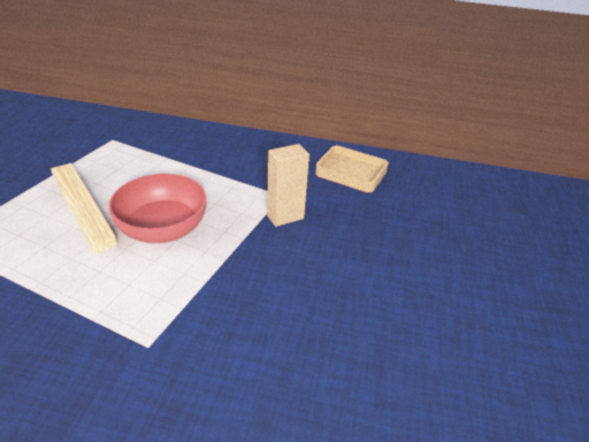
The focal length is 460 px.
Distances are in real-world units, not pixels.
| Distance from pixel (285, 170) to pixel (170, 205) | 7 in |
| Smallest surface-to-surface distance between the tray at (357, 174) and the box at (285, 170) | 4 in |
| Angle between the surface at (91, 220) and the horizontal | 0° |
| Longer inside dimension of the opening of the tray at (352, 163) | 4 in |
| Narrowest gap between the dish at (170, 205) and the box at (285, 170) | 3 in |
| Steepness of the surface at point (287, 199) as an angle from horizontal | 90° |
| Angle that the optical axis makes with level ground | 39° |
